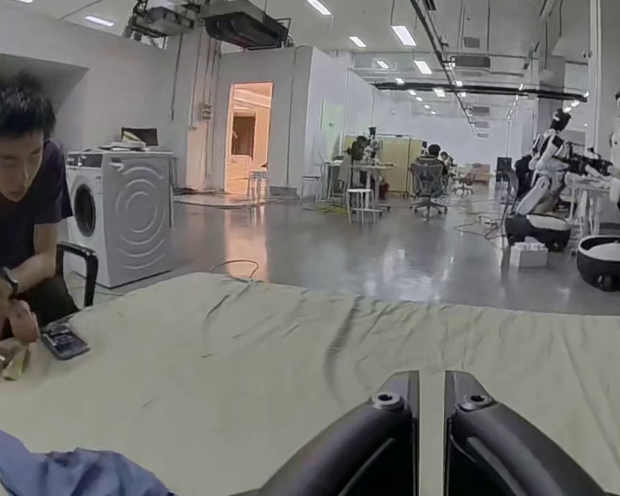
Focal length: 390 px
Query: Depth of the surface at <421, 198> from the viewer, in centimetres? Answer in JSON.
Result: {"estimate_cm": 628}
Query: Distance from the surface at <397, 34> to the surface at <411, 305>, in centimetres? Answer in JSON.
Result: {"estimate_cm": 752}
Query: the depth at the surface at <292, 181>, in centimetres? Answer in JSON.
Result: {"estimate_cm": 721}
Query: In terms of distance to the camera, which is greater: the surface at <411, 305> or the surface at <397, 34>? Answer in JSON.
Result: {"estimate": "surface at <397, 34>"}
